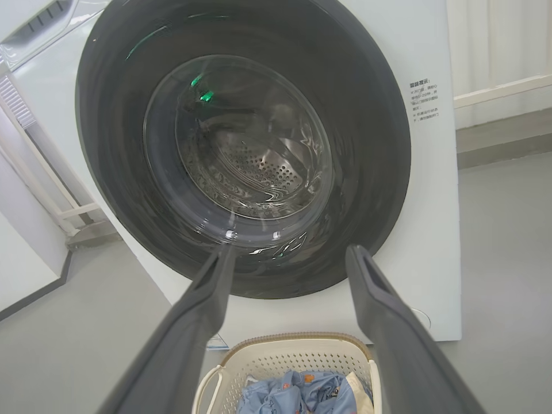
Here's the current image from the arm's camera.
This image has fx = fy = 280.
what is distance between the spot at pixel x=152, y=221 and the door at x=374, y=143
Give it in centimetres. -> approximately 36.7 cm
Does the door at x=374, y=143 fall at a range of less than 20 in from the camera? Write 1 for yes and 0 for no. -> 1
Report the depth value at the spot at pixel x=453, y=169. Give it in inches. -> approximately 13.4 in
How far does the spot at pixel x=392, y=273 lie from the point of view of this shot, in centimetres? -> approximately 44.1 cm
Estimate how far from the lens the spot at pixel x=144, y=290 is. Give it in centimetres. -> approximately 105.6 cm
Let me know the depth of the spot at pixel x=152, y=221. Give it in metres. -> approximately 0.475 m
